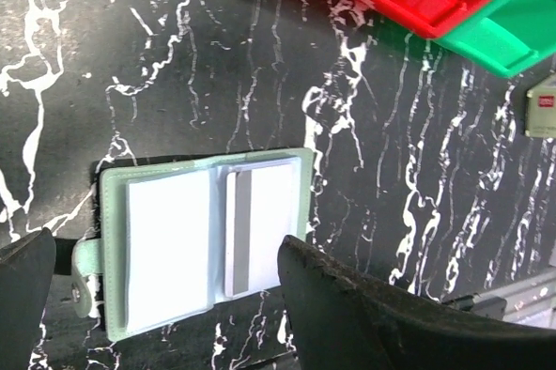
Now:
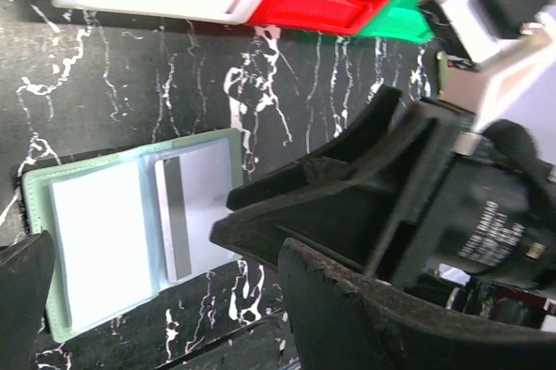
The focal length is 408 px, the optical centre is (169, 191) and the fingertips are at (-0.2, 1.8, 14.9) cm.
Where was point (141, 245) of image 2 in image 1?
[201, 256]
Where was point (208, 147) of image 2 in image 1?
[279, 165]
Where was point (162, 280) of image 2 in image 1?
[218, 293]
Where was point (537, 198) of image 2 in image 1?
out of view
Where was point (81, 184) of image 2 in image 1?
[154, 187]
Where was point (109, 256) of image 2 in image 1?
[171, 262]
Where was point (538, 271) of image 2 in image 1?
out of view
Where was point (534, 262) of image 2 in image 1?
out of view
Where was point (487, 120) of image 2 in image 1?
out of view
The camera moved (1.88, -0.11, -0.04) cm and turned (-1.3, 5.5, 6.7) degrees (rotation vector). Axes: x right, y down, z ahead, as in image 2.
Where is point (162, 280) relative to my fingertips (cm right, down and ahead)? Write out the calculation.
In image 1: (218, 293)
Lens distortion: small
Without the rotation = (218, 293) rotated by (1.3, -5.5, -6.7) degrees = (189, 278)
Parallax in x = 189 − 162 = 27 px
Pixels from centre = 189 − 169 = 20 px
Depth = (focal length × move right − pixels from centre × move ahead) / parallax = (408 × 1.88 − 20 × (-0.04)) / 27 = (767.04 − (-0.8)) / 27 = 767.84 / 27 = 28.4 cm
Right of the camera = (x − centre x) × depth / focal length = (162 − 169) × 28.4 / 408 = -0.5 cm
Down from the camera = (y − centre y) × depth / focal length = (280 − 191) × 28.4 / 408 = 6.2 cm
From the fingertips = (right, down, depth) − fingertips = (-0.5, 6.2, 28.4) − (-0.2, 1.8, 14.9) = (-0.3, 4.4, 13.5) cm
Would the fingertips close on that exact spot? no
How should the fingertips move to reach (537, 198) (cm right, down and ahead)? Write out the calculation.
In image 1: out of view, so can't triangulate
Estimated depth ≈ 18.1 cm
Right of the camera ≈ 16.6 cm
Down from the camera ≈ 0.3 cm
From the fingertips = (right, down, depth) − fingertips = (16.6, 0.3, 18.1) − (-0.2, 1.8, 14.9) = (16.8, -1.5, 3.2) cm
Would the fingertips close on that exact spot? no
